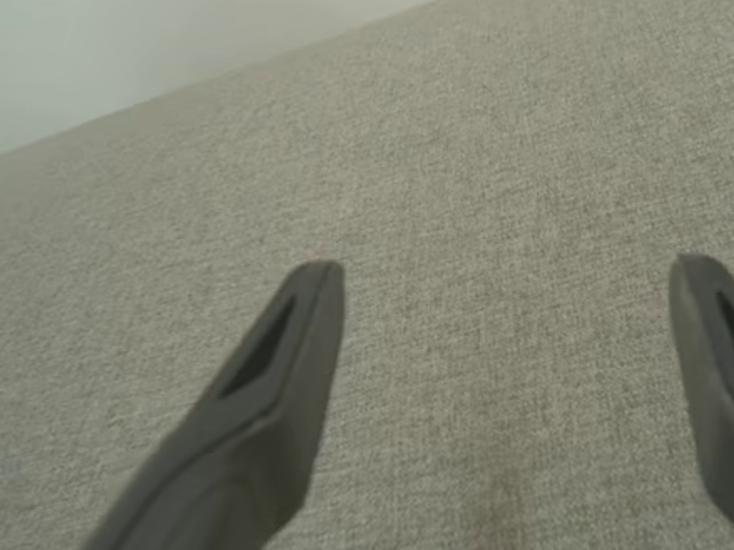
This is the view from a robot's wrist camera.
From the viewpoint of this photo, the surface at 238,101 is 0.353 m away.
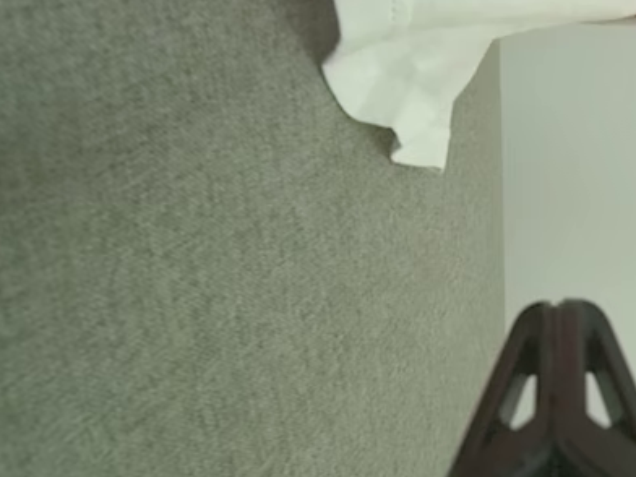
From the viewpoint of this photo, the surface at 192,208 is 0.165 m away.
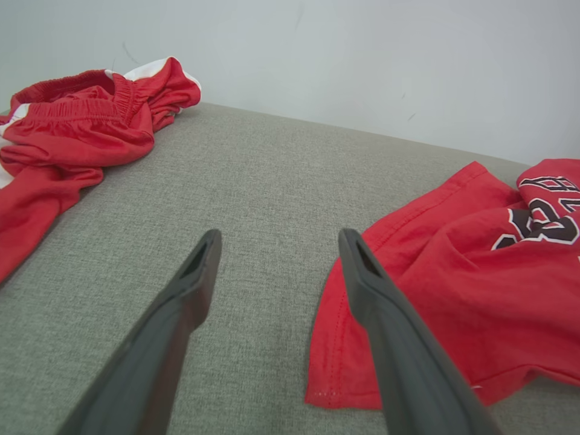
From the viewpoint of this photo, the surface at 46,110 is 0.212 m away.
